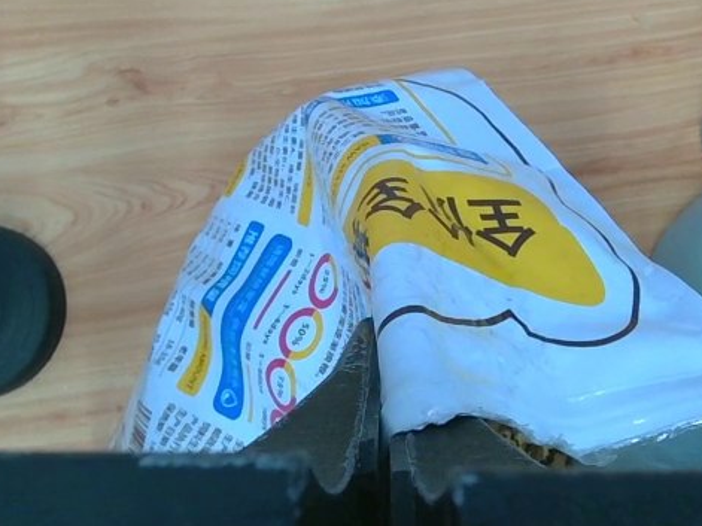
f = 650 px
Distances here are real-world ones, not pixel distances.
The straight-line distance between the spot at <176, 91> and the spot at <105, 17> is 2.9 inches.
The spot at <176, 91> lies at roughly 17.0 inches from the camera.
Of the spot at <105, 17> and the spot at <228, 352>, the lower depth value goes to the spot at <228, 352>.
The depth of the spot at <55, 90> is 17.2 inches.
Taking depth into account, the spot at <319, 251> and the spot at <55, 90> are 13.2 inches apart.
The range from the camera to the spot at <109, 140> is 16.9 inches.
